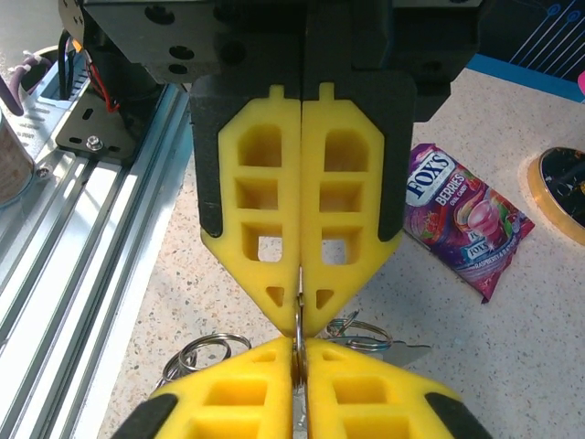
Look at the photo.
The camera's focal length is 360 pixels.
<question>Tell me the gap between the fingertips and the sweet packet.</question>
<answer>roughly 32.7 cm</answer>
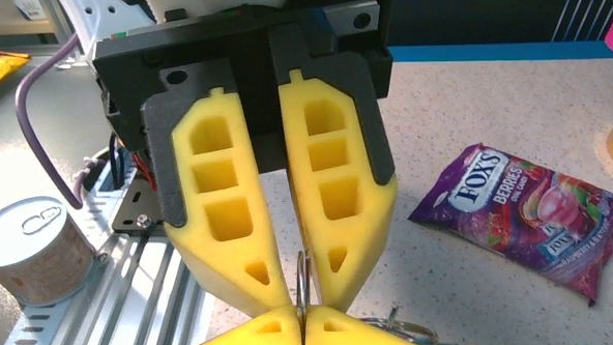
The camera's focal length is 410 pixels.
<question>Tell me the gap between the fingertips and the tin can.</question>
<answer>roughly 30.6 cm</answer>
